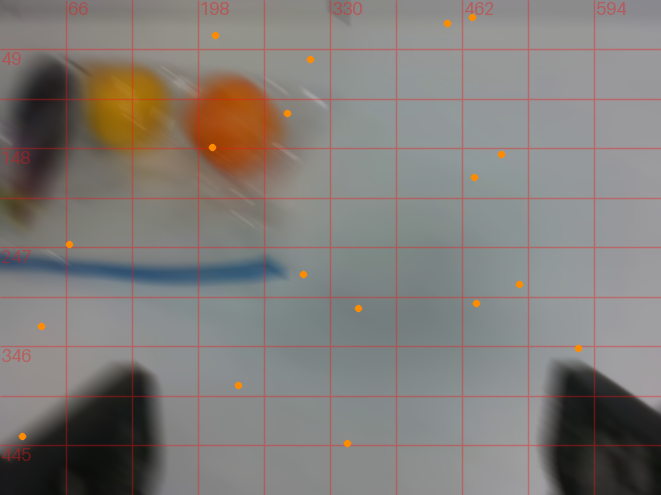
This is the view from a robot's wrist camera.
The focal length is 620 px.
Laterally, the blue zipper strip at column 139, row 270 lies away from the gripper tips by 14.3 cm left.
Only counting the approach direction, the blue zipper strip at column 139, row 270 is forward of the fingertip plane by 32.3 cm.
